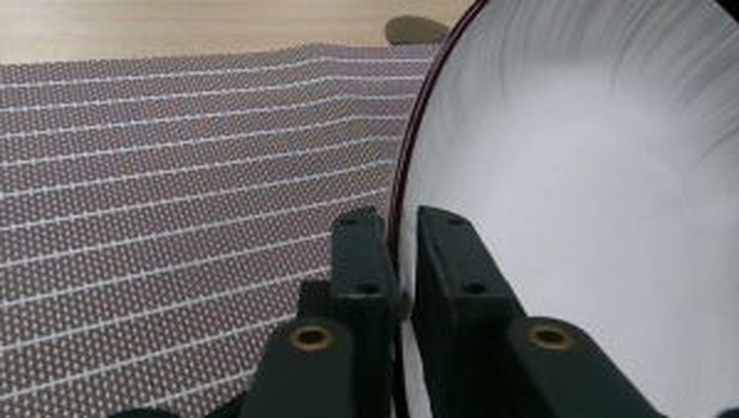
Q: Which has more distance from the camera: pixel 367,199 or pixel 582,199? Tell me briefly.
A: Farther: pixel 367,199
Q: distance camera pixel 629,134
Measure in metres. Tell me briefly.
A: The depth is 0.181m.
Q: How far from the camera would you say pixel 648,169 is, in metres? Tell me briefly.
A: Approximately 0.183m.
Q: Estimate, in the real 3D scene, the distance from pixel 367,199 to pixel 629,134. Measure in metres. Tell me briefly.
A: About 0.092m.
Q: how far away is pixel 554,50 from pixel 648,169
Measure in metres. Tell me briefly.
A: ~0.055m
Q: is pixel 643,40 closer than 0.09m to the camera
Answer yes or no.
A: no
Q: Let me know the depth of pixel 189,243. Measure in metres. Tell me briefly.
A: I'd say 0.167m.
